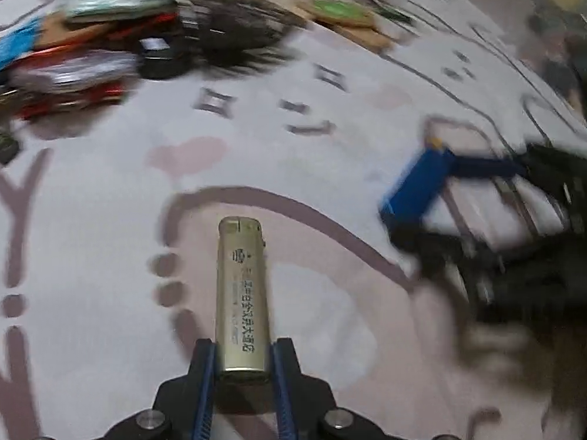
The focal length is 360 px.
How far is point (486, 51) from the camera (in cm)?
35.9
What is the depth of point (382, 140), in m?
0.22
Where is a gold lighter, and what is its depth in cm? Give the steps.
Pixel: (242, 332)
Edges: (216, 299), (266, 298)
Apparent size = sqrt((266 - 216)^2 + (299 - 298)^2) = 50 px
True size: about 1.8 cm
Distance from the camera = focal length * true size / apparent size = 360 * 1.8 / 50 = 13.0 cm
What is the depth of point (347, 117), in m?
0.23
